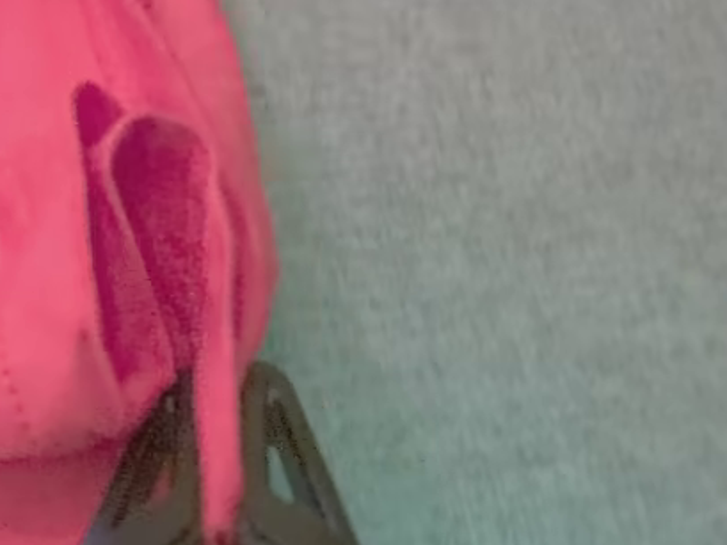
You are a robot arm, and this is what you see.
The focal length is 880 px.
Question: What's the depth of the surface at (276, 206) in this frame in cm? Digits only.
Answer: 14.8

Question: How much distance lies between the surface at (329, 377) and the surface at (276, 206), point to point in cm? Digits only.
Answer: 3.0

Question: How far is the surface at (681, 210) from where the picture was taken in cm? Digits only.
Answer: 16.4

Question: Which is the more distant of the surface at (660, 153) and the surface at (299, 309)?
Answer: surface at (660, 153)

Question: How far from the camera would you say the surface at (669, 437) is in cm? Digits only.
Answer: 14.7

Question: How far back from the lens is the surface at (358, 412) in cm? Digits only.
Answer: 13.9

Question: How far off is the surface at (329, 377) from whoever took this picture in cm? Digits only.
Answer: 14.0

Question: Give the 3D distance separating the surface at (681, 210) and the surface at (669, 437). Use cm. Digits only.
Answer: 4.1

